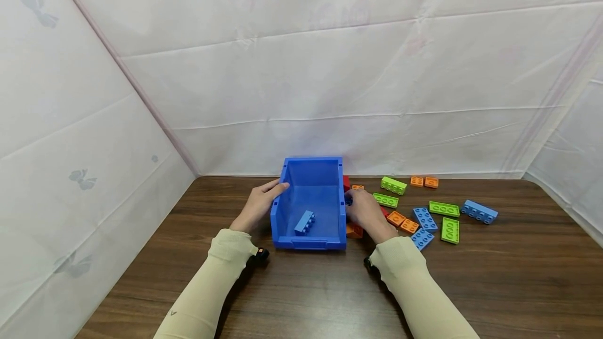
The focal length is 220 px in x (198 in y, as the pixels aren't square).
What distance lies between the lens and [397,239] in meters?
0.390

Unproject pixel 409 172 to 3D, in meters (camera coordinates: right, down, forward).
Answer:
(0.296, 0.012, 0.647)

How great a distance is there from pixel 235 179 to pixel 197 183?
12.9 cm

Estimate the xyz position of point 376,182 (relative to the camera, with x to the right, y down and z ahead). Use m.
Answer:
(0.202, 0.044, 0.656)

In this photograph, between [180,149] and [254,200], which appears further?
[180,149]

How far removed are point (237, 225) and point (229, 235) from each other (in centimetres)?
2.8

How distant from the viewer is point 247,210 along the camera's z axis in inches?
17.95

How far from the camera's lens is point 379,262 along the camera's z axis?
39.5 centimetres

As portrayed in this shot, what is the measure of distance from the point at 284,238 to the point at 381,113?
0.390 meters

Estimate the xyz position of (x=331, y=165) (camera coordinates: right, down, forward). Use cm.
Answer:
(6.5, -1.0, 61.2)

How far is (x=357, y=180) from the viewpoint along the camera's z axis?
2.178 feet

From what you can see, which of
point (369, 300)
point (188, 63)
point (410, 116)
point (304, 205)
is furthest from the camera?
point (304, 205)

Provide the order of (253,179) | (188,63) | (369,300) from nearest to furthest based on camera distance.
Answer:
(369,300) → (188,63) → (253,179)

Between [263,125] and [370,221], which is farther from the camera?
[263,125]

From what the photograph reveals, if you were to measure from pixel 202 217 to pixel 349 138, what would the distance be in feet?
1.511

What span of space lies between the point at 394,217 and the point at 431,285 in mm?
203

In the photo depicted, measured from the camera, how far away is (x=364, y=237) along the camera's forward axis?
0.509 metres

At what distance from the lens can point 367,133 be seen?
1.881ft

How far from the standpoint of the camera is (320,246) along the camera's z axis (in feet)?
1.502

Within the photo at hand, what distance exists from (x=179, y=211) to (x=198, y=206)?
0.164 ft

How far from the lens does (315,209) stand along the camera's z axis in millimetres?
583

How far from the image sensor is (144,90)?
1.661ft

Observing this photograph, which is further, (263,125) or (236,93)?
(263,125)
